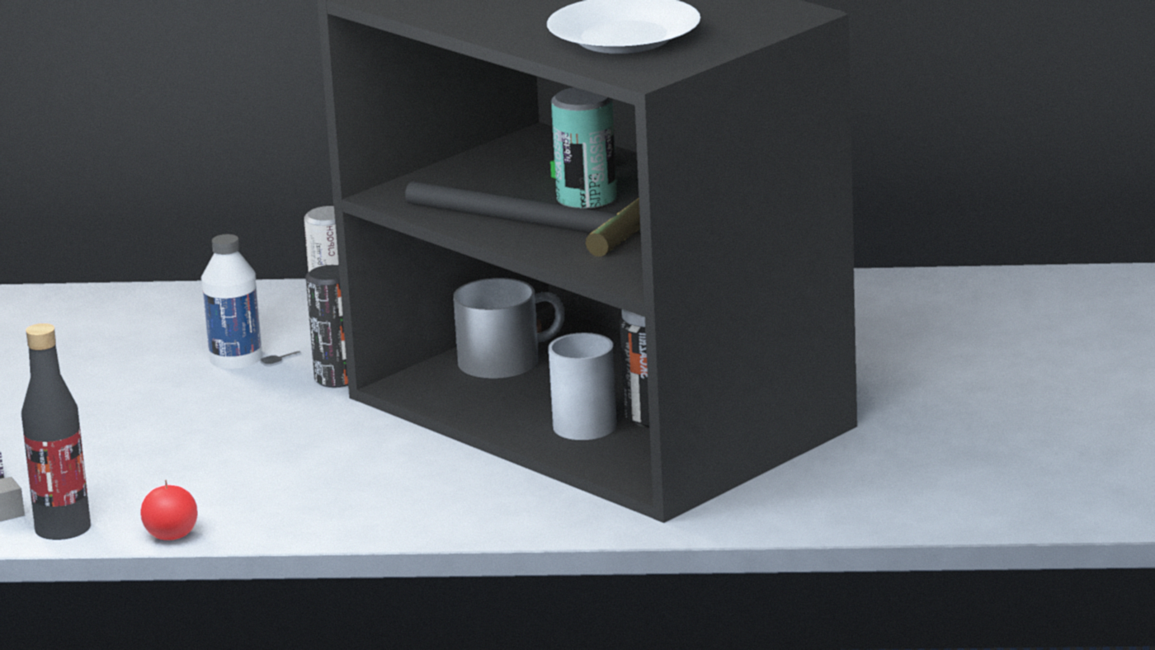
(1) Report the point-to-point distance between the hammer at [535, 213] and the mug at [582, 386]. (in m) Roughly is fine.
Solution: 0.2 m
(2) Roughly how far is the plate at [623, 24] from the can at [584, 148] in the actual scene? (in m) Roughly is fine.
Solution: 0.2 m
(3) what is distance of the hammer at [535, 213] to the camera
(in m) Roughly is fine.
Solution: 4.1 m
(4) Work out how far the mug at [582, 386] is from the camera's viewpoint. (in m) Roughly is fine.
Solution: 4.2 m
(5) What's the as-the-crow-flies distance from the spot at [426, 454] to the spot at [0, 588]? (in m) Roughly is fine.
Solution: 1.1 m
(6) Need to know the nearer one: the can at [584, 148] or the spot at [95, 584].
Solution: the can at [584, 148]
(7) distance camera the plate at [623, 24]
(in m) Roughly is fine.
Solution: 4.0 m
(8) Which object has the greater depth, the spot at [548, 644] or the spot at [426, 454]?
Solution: the spot at [548, 644]
